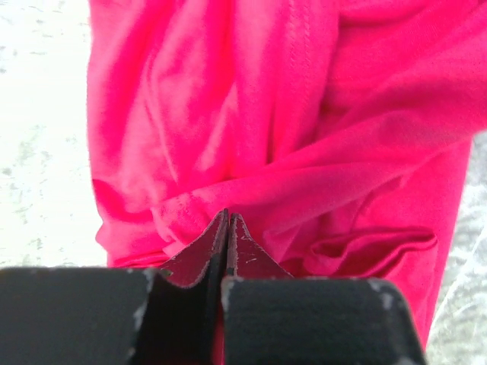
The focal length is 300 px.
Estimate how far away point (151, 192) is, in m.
0.17
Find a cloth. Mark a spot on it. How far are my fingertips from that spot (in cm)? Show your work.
Where the fingertips would meet: pixel (230, 219), depth ≈ 14.9 cm
Cloth: pixel (322, 119), depth ≈ 17.3 cm
Forward = object depth - fingertip depth = 17.3 - 14.9 = 2.4 cm
Right of the fingertips ≈ 5.2 cm
Down from the fingertips ≈ -5.5 cm
Distance = √(forward² + right² + down²) = √(2.4² + 5.2² + (-5.5)²) = 7.9 cm
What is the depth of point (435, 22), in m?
0.16
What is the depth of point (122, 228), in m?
0.17
